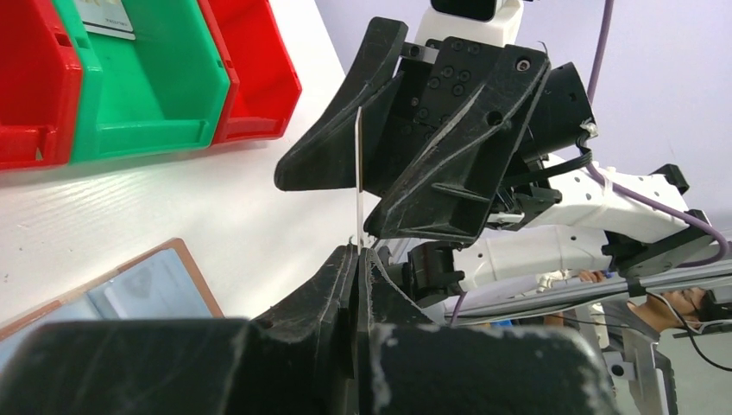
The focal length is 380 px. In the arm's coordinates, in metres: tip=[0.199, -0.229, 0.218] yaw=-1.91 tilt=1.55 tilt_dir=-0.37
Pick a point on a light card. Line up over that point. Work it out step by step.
Light card: pixel (105, 17)
Spot straight below the gripper: (75, 337)
Gap right in the picture ≈ -0.095 m (as if seen from straight overhead; perspective puts the point's pixel right of the landing spot)
Gap up in the picture ≈ 0.235 m
Picture right, in the arm's axes = (cos(yaw), sin(yaw)) = (cos(-1.91), sin(-1.91)) = (-0.333, -0.943)
Picture up, in the arm's axes = (-sin(yaw), cos(yaw)) = (0.943, -0.333)
Move = gap right × picture right + gap up × picture up = -0.095 × (-0.333, -0.943) + 0.235 × (0.943, -0.333) = (0.253, 0.011) m
Goal = tip + move = (0.199, -0.229) + (0.253, 0.011) = (0.452, -0.218) m
Length of the move = √(0.253² + 0.011²) = 0.253 m
Lined up already (within 0.02 m)? 0.253 ≥ 0.02, so no
